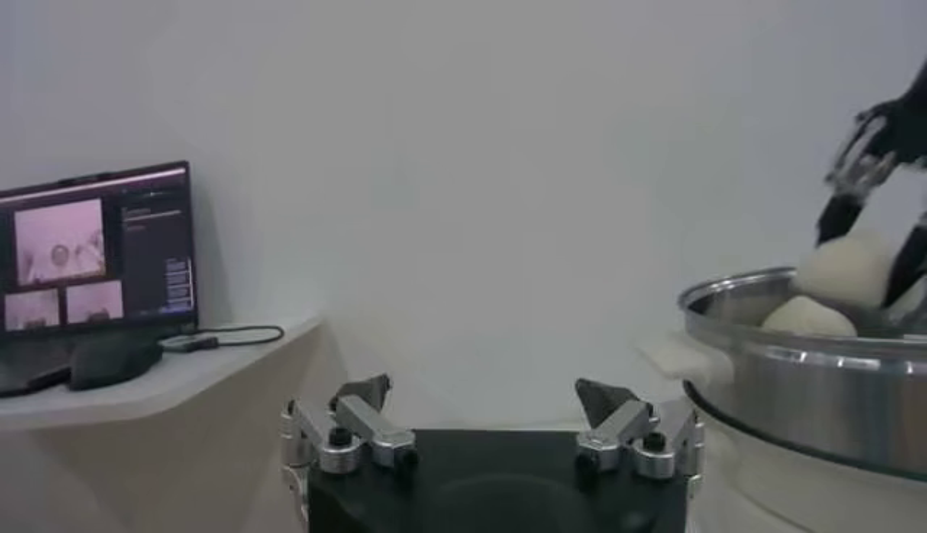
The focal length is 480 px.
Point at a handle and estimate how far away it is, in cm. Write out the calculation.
Location: (687, 359)
Edge pixels: (647, 342), (729, 381)
Apparent size = √((729 - 647)² + (381 - 342)²) = 91 px
Physical size ≈ 7.0 cm
Depth = focal length · physical size / apparent size = 480 · 7.0 / 91 = 36.9 cm
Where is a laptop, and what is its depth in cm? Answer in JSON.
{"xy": [97, 268], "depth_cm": 73.6}
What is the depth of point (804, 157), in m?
0.620
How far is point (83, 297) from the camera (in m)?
0.736
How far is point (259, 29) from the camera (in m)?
0.712
